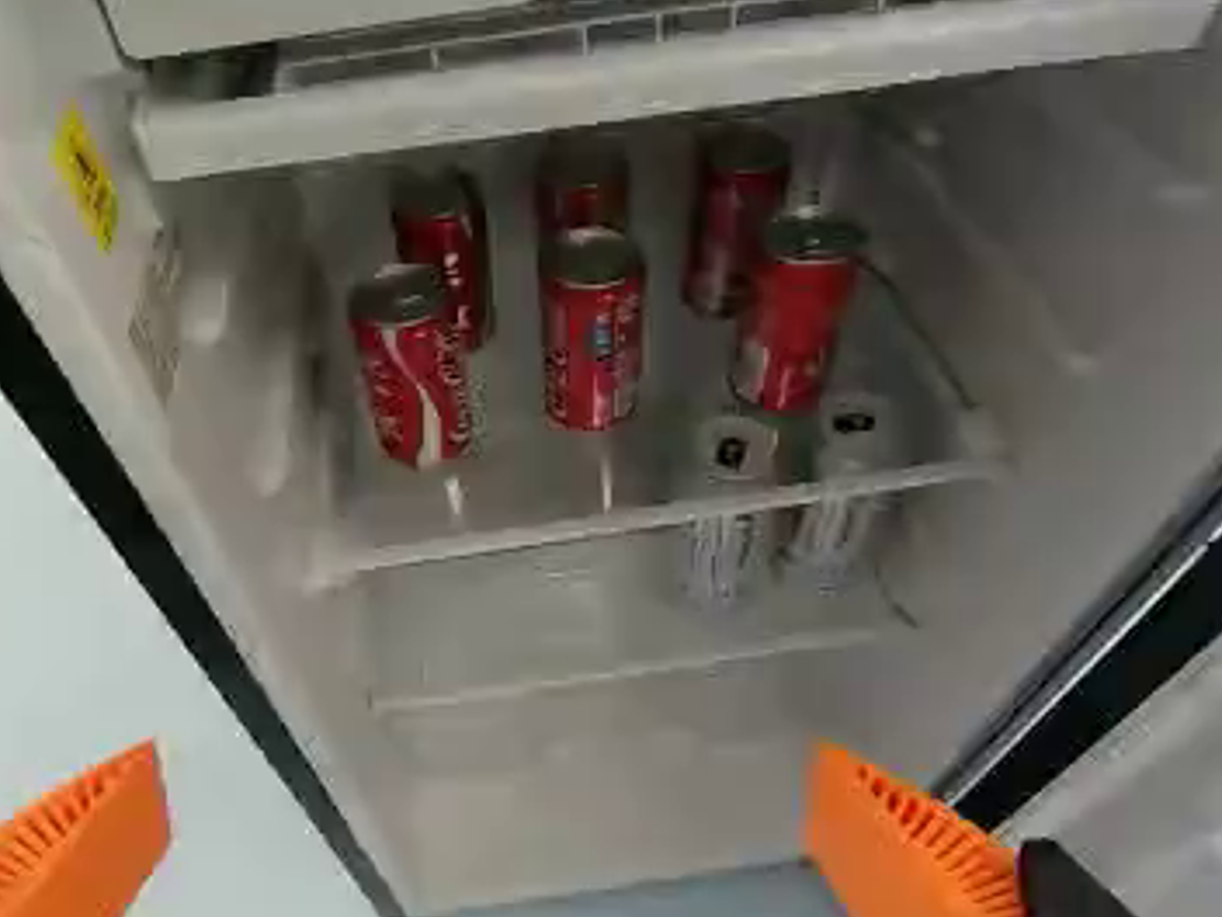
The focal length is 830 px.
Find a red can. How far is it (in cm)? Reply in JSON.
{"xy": [810, 248], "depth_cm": 42.7}
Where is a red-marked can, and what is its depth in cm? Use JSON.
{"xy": [439, 220], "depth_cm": 47.9}
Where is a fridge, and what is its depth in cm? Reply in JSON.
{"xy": [1147, 12], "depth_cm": 25.0}
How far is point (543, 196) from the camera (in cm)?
49.5
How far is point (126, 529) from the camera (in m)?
0.295
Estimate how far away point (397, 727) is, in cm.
70.4
